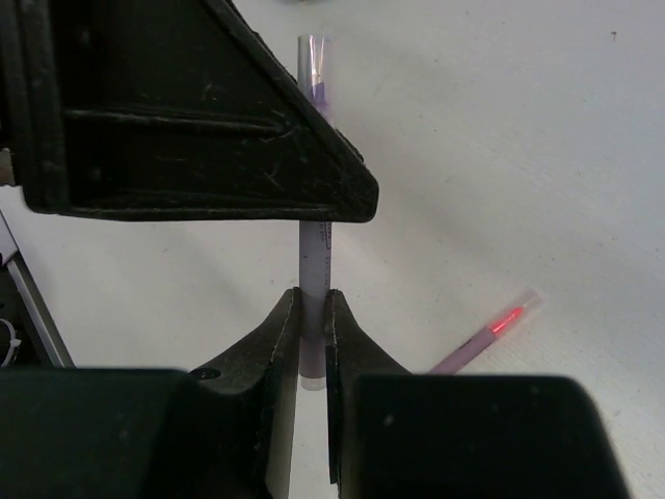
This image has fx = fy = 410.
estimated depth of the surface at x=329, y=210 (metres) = 0.118
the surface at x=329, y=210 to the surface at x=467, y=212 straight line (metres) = 0.222
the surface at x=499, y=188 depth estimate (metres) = 0.311
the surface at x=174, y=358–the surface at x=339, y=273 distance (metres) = 0.161
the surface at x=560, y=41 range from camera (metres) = 0.340
